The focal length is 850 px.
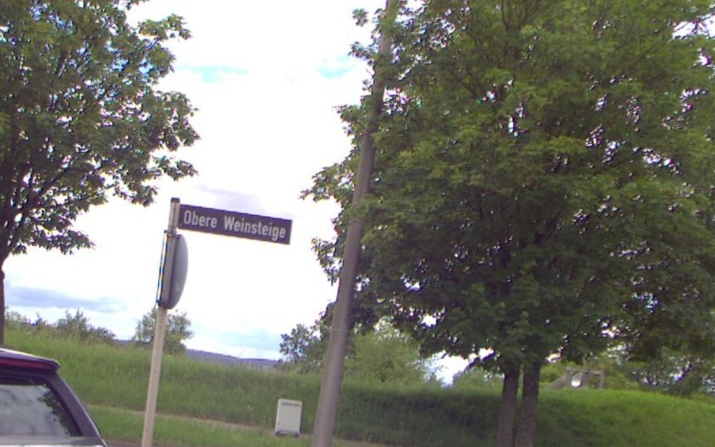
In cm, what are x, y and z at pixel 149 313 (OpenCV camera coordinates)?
(-1640, 667, 6517)

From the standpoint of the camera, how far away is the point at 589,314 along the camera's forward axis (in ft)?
51.9

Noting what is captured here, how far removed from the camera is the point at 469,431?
2373 centimetres

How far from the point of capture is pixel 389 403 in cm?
2403

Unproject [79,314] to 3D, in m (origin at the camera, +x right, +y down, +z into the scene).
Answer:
(-20.70, 6.33, 60.90)

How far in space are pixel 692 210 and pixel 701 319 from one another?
7473mm

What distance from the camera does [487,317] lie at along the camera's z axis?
52.1 ft

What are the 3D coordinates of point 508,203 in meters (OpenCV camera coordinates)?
(2.63, -0.29, 16.15)

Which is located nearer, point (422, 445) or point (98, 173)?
point (98, 173)

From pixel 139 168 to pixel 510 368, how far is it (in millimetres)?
8116

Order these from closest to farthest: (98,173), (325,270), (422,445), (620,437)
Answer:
(98,173) → (422,445) → (325,270) → (620,437)

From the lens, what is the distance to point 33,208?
15574 millimetres

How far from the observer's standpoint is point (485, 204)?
16251 mm

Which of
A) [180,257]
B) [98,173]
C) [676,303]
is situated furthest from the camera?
[676,303]

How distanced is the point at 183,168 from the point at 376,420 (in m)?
9.74

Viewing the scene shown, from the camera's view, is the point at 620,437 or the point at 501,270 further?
the point at 620,437

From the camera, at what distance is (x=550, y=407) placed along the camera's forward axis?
26.6m

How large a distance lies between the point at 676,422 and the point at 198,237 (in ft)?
78.3

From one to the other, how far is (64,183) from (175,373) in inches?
298

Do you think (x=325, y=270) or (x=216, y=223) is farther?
(x=325, y=270)

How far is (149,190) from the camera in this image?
1631 centimetres

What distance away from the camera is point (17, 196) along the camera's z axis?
15.0 m

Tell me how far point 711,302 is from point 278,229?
16373 mm
